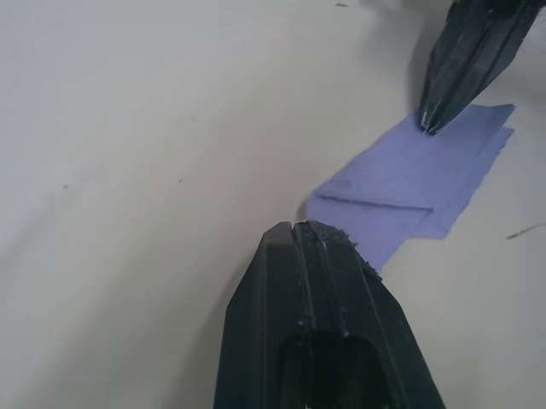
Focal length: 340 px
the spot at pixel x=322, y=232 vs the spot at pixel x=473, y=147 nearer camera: the spot at pixel x=322, y=232
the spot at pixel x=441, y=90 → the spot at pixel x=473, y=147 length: 3.2 centimeters
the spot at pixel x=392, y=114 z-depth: 16.6 centimeters
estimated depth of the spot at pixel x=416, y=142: 15.6 centimeters
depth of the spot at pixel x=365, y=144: 15.4 centimeters
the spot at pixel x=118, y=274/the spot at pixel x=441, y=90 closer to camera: the spot at pixel x=118, y=274
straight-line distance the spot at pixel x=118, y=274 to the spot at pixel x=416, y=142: 13.7 centimeters
